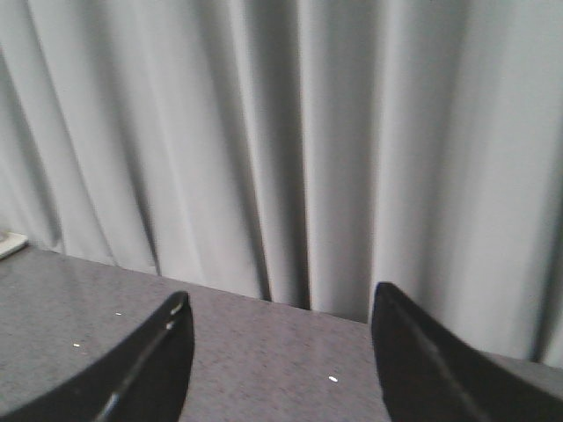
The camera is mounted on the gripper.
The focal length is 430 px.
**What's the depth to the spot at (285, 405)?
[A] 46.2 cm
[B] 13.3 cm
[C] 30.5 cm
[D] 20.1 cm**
[A]

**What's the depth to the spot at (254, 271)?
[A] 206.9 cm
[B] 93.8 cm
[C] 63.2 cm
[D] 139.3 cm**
[C]

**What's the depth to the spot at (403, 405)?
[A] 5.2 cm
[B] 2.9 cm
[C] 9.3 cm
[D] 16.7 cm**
[C]

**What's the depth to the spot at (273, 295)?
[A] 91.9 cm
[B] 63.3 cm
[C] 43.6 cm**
[B]

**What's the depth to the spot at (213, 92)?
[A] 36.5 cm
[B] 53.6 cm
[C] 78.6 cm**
[B]

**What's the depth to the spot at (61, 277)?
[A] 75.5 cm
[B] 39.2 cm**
[A]

